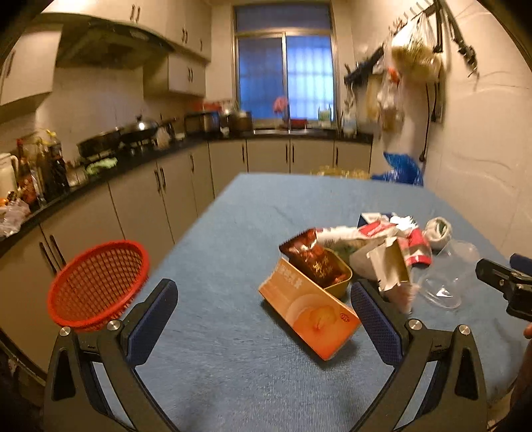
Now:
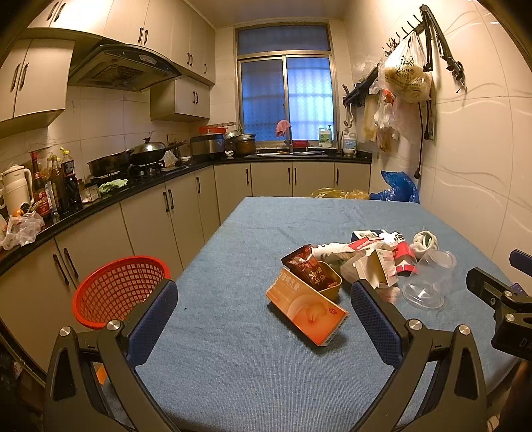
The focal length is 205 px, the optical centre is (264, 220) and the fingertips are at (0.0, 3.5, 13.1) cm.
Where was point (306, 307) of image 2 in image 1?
[310, 310]
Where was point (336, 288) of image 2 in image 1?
[345, 283]
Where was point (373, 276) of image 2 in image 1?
[392, 271]
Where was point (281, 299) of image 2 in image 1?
[279, 298]
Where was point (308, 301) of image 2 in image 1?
[312, 302]
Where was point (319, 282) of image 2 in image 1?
[325, 276]
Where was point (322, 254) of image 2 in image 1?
[328, 240]
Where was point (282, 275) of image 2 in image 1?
[280, 267]
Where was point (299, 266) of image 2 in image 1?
[300, 255]
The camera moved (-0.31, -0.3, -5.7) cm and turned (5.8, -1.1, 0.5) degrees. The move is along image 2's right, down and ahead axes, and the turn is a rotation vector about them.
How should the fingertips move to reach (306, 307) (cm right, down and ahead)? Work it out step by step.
Match in image 1: (310, 310)
Lens distortion: small
Without the rotation = (310, 310) rotated by (-5.8, 1.1, -0.5) degrees = (318, 336)
Shift in y = 336 - 307 = 29 px
Pixels from centre = 336 - 220 = 116 px
Depth = (focal length * move down - pixels from centre * move ahead) / shift = (205 * (-0.3) - 116 * (-5.7)) / 29 = (-61.5 - (-661.2)) / 29 = 599.7 / 29 = 20.7 cm
Right of the camera ~ 4.6 cm
Down from the camera ~ 9.5 cm
Offset = (right, down, depth) - fingertips = (4.6, 9.5, 20.7) - (0.0, 3.5, 13.1) = (4.6, 6.0, 7.6) cm
Between the fingers? no
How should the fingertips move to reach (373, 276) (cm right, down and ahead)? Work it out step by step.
Match in image 1: (392, 271)
Lens distortion: too large to triangulate
Estimated depth ~ 21.9 cm
Right of the camera ~ 13.5 cm
Down from the camera ~ 7.0 cm
Offset = (right, down, depth) - fingertips = (13.5, 7.0, 21.9) - (0.0, 3.5, 13.1) = (13.5, 3.5, 8.8) cm
Between the fingers? no
